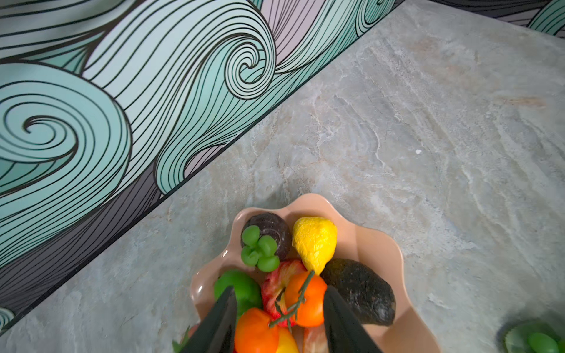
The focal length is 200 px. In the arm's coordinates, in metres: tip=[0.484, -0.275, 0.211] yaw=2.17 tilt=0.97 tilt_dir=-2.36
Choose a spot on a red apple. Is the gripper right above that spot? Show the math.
Red apple: at (275, 282)
Where the gripper would land: (303, 294)
Error right in the image ≈ -0.035 m
Error up in the image ≈ 0.009 m
Image right, in the arm's axes = (cos(yaw), sin(yaw)) = (cos(2.17), sin(2.17)) = (-0.564, 0.826)
Image up, in the arm's axes = (-sin(yaw), cos(yaw)) = (-0.826, -0.564)
Move = error right × image right + error up × image up = -0.035 × (-0.564, 0.826) + 0.009 × (-0.826, -0.564) = (0.012, -0.034) m
New position = tip + move = (0.484, -0.275) + (0.012, -0.034) = (0.496, -0.309) m
Distance to move = √(0.012² + (-0.034)²) = 0.036 m
Lined up (within 0.02 m)? 0.036 ≥ 0.02, so no
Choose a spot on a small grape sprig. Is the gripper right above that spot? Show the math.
Small grape sprig: at (259, 249)
Where the gripper would land: (303, 294)
Error right in the image ≈ -0.045 m
Error up in the image ≈ 0.039 m
Image right, in the arm's axes = (cos(yaw), sin(yaw)) = (cos(2.17), sin(2.17)) = (-0.564, 0.826)
Image up, in the arm's axes = (-sin(yaw), cos(yaw)) = (-0.826, -0.564)
Move = error right × image right + error up × image up = -0.045 × (-0.564, 0.826) + 0.039 × (-0.826, -0.564) = (-0.007, -0.059) m
New position = tip + move = (0.484, -0.275) + (-0.007, -0.059) = (0.477, -0.334) m
Distance to move = √((-0.007)² + (-0.059)²) = 0.059 m
Lined up (within 0.02 m)? 0.059 ≥ 0.02, so no
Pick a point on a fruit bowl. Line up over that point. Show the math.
Fruit bowl: at (366, 241)
Where the gripper would land: (303, 294)
Error right in the image ≈ 0.068 m
Error up in the image ≈ 0.048 m
Image right, in the arm's axes = (cos(yaw), sin(yaw)) = (cos(2.17), sin(2.17)) = (-0.564, 0.826)
Image up, in the arm's axes = (-sin(yaw), cos(yaw)) = (-0.826, -0.564)
Move = error right × image right + error up × image up = 0.068 × (-0.564, 0.826) + 0.048 × (-0.826, -0.564) = (-0.078, 0.029) m
New position = tip + move = (0.484, -0.275) + (-0.078, 0.029) = (0.406, -0.246) m
Distance to move = √((-0.078)² + 0.029²) = 0.083 m
Lined up to begin with (within 0.02 m)? 0.083 ≥ 0.02, so no
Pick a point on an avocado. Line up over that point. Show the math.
Avocado: at (360, 290)
Where the gripper would land: (303, 294)
Error right in the image ≈ 0.051 m
Error up in the image ≈ 0.002 m
Image right, in the arm's axes = (cos(yaw), sin(yaw)) = (cos(2.17), sin(2.17)) = (-0.564, 0.826)
Image up, in the arm's axes = (-sin(yaw), cos(yaw)) = (-0.826, -0.564)
Move = error right × image right + error up × image up = 0.051 × (-0.564, 0.826) + 0.002 × (-0.826, -0.564) = (-0.030, 0.041) m
New position = tip + move = (0.484, -0.275) + (-0.030, 0.041) = (0.454, -0.234) m
Distance to move = √((-0.030)² + 0.041²) = 0.051 m
Lined up to begin with (within 0.02 m)? 0.051 ≥ 0.02, so no
